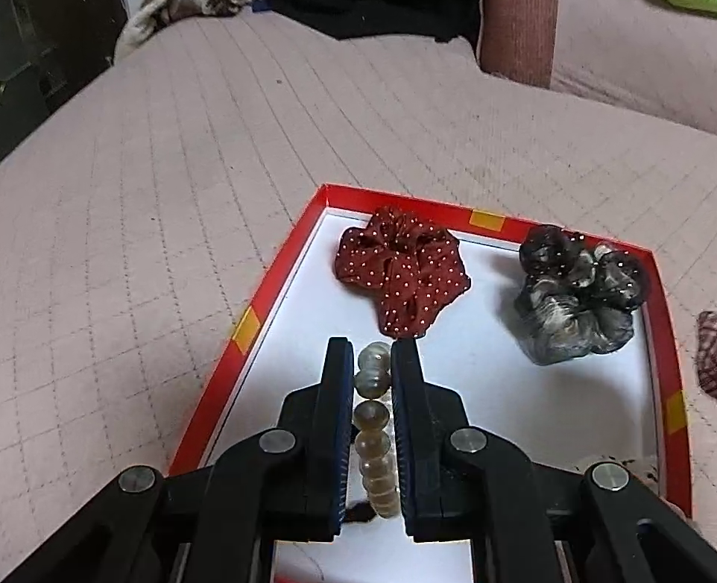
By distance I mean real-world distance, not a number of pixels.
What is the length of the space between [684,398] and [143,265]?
0.38 metres

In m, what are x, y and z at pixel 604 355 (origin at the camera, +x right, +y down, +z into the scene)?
(0.161, 0.046, 0.272)

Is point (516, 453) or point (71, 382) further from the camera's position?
point (71, 382)

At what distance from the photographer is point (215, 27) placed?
608 millimetres

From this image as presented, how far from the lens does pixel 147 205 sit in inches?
14.72

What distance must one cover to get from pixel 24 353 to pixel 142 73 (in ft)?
1.47

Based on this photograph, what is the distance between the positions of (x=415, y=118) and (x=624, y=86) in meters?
0.33

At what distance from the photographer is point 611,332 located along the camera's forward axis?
0.25 metres

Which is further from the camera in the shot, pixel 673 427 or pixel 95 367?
pixel 95 367

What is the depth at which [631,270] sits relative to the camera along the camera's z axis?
25.5 cm

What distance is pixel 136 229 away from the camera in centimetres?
35.4

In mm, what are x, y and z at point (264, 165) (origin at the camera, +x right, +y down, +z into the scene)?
(-88, -115, 405)

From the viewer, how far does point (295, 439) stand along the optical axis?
0.272ft

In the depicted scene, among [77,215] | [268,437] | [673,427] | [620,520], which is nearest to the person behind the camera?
[620,520]

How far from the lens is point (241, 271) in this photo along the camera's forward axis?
0.32 meters

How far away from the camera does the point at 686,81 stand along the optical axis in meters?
0.47

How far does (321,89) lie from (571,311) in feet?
1.24

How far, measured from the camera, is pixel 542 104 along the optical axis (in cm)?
49.2

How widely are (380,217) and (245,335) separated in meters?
0.12

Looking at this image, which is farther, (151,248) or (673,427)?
(151,248)

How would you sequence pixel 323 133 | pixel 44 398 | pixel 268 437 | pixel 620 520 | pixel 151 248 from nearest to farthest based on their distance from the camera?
pixel 620 520, pixel 268 437, pixel 44 398, pixel 151 248, pixel 323 133

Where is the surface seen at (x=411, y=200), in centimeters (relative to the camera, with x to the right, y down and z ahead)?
(3.9, -6.7, 33.0)

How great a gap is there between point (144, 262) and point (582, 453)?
0.33 meters
